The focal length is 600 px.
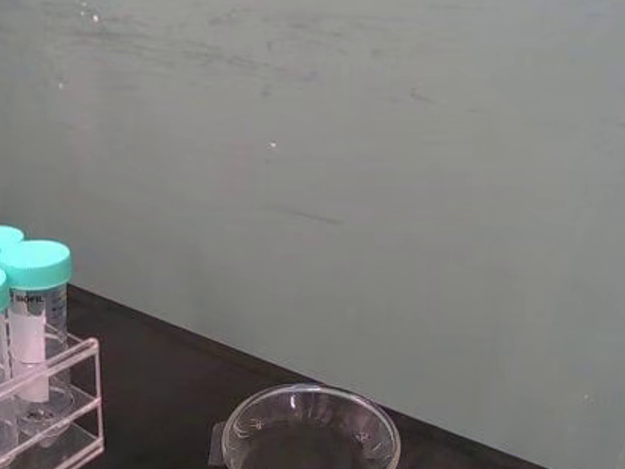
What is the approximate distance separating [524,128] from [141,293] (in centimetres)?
67.2

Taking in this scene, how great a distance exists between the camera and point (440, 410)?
0.84 m

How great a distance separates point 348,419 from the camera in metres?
0.16

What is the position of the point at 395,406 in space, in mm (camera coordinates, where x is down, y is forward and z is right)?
(248, 870, 118)

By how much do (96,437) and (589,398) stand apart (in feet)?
2.02

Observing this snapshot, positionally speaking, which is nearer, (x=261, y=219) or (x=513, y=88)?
(x=513, y=88)

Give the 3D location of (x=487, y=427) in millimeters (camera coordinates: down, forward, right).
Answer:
(261, 819, 235)

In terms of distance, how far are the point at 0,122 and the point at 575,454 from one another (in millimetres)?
1051

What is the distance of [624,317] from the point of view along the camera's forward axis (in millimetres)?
685

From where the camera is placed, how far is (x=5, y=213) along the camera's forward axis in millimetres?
1123

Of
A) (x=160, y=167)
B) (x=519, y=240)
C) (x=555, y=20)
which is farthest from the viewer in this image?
(x=160, y=167)

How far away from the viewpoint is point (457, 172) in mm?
711

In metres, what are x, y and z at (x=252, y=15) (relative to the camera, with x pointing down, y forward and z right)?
(-0.279, 0.760, -0.077)

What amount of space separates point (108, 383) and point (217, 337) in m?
0.58

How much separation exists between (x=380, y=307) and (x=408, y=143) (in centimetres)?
23.0

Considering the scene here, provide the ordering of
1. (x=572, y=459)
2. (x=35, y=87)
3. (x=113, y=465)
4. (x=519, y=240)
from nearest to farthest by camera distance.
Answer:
(x=113, y=465) < (x=519, y=240) < (x=572, y=459) < (x=35, y=87)

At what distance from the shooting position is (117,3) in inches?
33.32

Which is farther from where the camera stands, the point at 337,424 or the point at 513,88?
the point at 513,88

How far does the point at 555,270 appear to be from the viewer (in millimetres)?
699

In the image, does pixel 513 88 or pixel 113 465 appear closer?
pixel 113 465

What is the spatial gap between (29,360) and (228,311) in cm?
65.3

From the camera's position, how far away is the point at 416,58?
0.69m

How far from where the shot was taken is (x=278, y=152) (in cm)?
80.9
